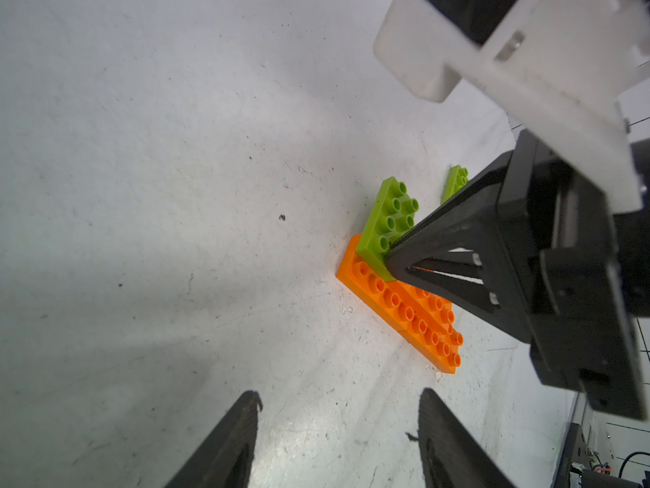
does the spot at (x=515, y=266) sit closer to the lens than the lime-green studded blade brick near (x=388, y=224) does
yes
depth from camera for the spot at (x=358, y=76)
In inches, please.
8.9 inches from the camera.
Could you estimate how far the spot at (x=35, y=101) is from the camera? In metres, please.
It's about 0.094 metres away.
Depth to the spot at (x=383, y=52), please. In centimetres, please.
Looks like 9.3 centimetres.
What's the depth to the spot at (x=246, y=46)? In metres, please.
Somewhere near 0.157 metres.
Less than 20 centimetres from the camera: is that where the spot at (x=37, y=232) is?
yes
